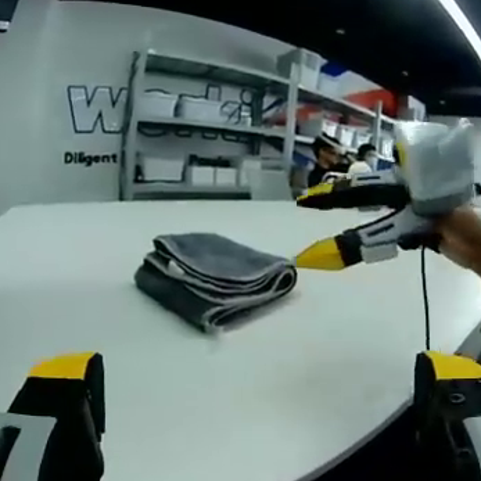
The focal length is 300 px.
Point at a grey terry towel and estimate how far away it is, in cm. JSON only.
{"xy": [207, 277], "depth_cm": 34.6}
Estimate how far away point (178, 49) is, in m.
2.59
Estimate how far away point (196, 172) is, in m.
2.66
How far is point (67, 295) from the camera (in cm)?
34.4
